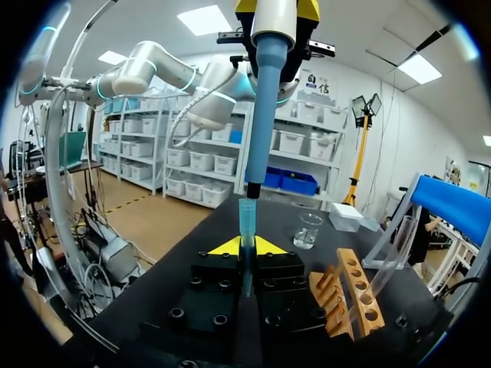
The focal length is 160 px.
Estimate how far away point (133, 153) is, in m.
2.34
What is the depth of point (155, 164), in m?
2.21
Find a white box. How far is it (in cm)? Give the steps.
Position in the image: (290, 142)
Edges: (280, 140), (302, 144)
Size in pixels = sqrt((302 - 280)^2 + (144 - 140)^2) = 22 px
Actual size ≈ 25.6 cm
Distance from the camera = focal length * actual size / size in pixels = 160 * 25.6 / 22 = 186.2 cm
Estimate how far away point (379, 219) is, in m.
2.01
